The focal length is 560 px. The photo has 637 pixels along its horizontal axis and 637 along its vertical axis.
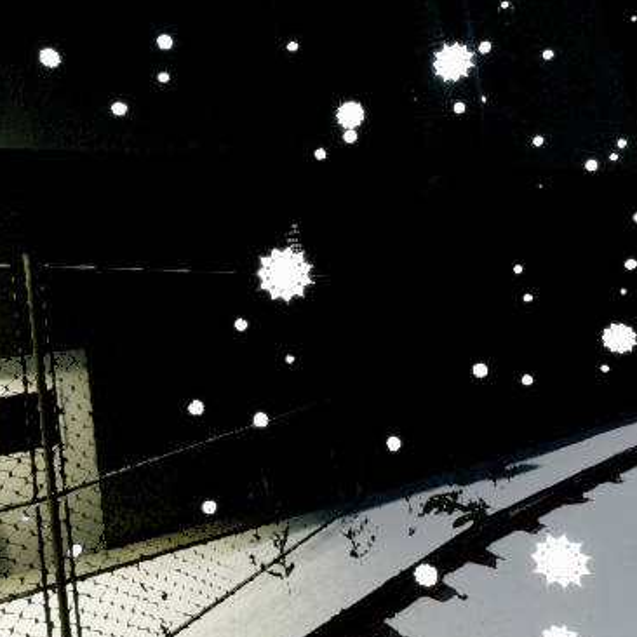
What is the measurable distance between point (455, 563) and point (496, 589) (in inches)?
18.2

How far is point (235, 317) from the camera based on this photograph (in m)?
7.82

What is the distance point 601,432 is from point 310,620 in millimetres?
7879

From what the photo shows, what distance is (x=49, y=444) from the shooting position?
12.4 ft

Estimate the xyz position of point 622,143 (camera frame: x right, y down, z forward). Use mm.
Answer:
(3101, -1809, 5854)

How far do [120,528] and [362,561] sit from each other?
3.28m

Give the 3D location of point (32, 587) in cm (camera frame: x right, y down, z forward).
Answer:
(-309, 288, 591)

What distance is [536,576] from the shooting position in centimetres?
454

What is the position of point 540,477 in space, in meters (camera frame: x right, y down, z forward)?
(2.71, 1.95, 7.11)

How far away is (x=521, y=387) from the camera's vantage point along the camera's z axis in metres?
10.5

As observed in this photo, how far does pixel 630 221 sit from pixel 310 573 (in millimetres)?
11184

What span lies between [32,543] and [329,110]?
701cm

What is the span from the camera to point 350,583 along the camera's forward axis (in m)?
4.69

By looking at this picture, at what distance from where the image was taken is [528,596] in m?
4.27

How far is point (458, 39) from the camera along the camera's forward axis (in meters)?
7.70

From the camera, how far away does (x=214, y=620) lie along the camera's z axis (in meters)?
4.61

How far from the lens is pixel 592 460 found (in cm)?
759

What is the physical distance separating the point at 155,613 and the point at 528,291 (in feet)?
28.0
